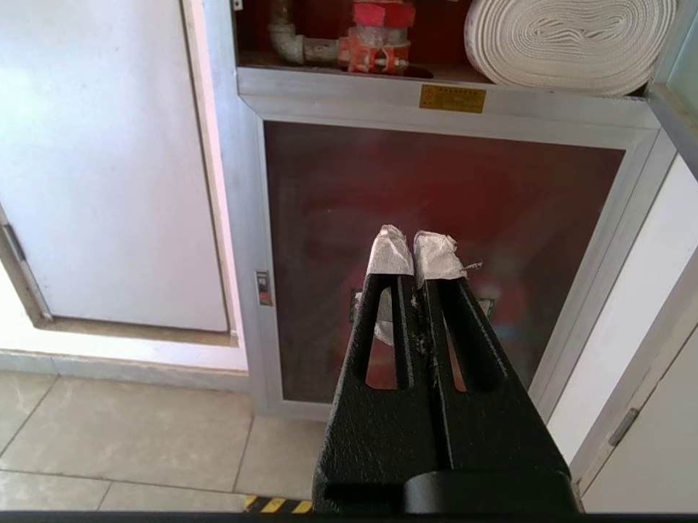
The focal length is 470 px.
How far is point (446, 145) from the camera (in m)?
0.71
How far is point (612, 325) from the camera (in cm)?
85.7
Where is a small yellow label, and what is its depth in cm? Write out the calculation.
Pixel: (442, 96)
Endpoints: (420, 95), (484, 101)
Apparent size = sqrt((484 - 420)^2 + (101 - 95)^2) = 64 px
Physical size ≈ 9.2 cm
Distance = focal length * physical size / apparent size = 470 * 9.2 / 64 = 67.6 cm
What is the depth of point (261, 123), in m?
0.71
